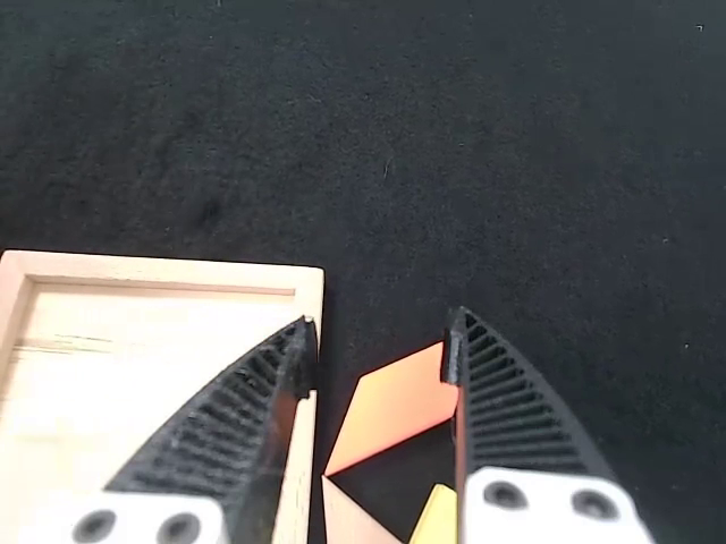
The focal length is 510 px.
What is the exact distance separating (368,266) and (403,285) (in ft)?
0.052

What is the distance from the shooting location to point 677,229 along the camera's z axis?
0.229m

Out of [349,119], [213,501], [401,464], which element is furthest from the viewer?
[349,119]

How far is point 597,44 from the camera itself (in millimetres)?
274

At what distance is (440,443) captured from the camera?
0.596 feet

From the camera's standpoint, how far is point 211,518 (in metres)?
0.074

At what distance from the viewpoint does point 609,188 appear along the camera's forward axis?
9.26 inches

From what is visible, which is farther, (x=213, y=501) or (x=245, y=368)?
(x=245, y=368)

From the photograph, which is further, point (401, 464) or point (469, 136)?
point (469, 136)

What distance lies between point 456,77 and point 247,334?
16.2 centimetres

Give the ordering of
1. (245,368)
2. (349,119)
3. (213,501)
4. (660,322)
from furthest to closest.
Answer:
(349,119), (660,322), (245,368), (213,501)

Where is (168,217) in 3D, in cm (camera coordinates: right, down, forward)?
(-7.6, -1.9, 20.9)

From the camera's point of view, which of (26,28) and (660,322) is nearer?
(660,322)

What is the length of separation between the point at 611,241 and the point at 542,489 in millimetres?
171

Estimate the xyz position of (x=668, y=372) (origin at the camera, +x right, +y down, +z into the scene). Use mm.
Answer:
(121, 42, 201)

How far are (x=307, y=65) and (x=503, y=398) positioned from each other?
200 mm

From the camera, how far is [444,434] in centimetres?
18.3

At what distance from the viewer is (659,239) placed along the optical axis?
0.226 metres

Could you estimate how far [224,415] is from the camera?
9.8 centimetres

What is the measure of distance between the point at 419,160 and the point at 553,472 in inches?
6.59

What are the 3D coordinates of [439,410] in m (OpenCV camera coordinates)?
(0.030, 0.052, 0.184)

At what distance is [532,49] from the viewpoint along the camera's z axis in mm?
268

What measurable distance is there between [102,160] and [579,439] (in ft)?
0.680
